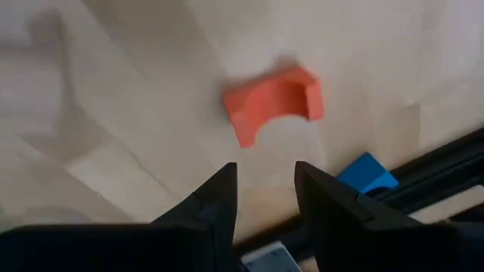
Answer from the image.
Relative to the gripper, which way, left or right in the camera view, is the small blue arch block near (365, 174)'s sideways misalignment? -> Right.
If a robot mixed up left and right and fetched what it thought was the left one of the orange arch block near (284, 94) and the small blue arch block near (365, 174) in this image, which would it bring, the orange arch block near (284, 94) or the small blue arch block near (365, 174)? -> The small blue arch block.
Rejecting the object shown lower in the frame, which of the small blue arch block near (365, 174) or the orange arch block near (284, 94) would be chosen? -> The orange arch block.
